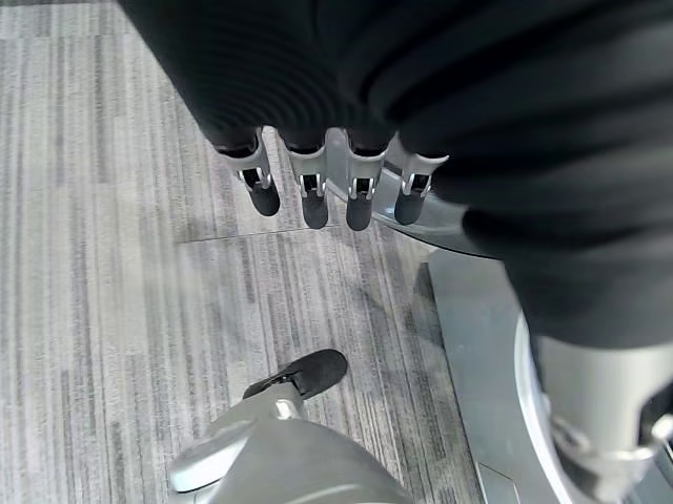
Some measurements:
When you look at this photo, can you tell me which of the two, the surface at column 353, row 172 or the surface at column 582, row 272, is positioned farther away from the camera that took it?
The surface at column 353, row 172.
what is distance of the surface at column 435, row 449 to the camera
0.549 meters.
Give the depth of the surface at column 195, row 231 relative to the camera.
0.562 meters.
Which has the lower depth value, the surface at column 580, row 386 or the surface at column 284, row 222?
The surface at column 580, row 386.
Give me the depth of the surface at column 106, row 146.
0.564 meters.
